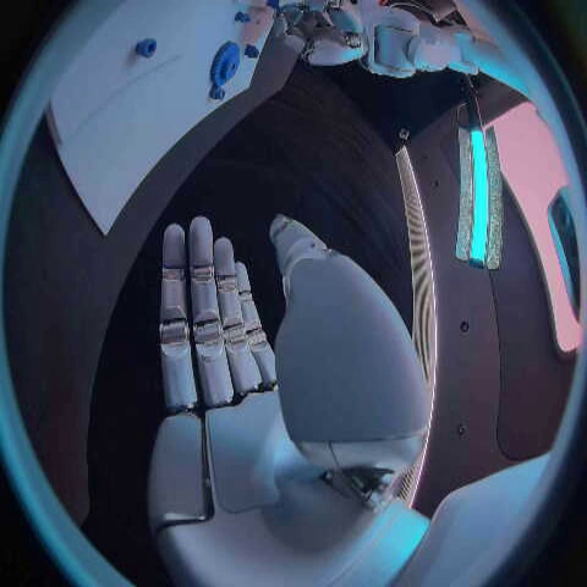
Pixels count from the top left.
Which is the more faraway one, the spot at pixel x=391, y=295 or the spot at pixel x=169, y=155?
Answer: the spot at pixel x=391, y=295
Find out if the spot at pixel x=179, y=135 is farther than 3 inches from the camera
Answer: yes
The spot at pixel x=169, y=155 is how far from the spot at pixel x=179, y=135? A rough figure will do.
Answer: 1 inch
